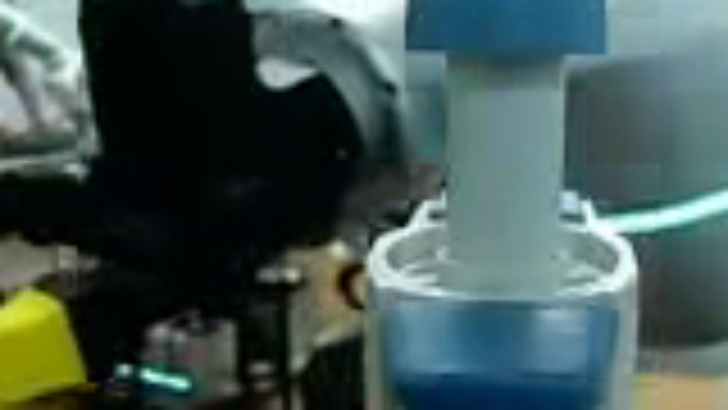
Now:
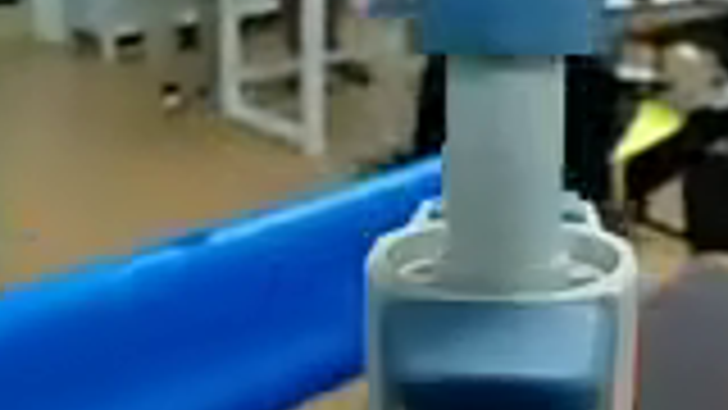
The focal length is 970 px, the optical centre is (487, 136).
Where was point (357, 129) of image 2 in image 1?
hidden
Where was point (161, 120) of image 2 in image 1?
out of view
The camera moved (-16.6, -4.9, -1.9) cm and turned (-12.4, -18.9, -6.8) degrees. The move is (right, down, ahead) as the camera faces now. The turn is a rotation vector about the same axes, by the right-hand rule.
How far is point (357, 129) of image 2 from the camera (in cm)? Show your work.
In image 1: hidden, so can't triangulate
Estimated depth ≈ 361.8 cm
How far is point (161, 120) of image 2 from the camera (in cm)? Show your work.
In image 1: out of view, so can't triangulate
Estimated depth ≈ 359.2 cm
